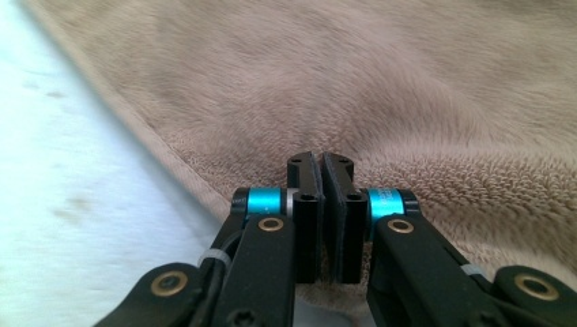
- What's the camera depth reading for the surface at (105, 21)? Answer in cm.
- About 14.6 cm
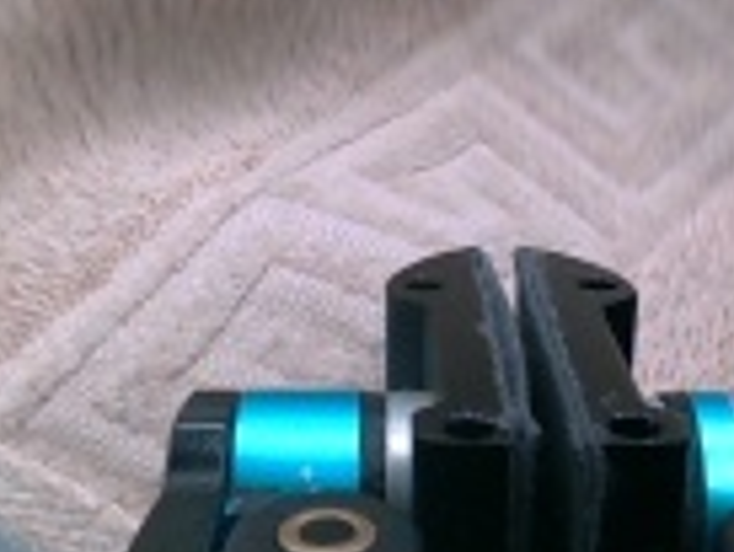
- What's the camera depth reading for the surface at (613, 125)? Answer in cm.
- About 19.3 cm
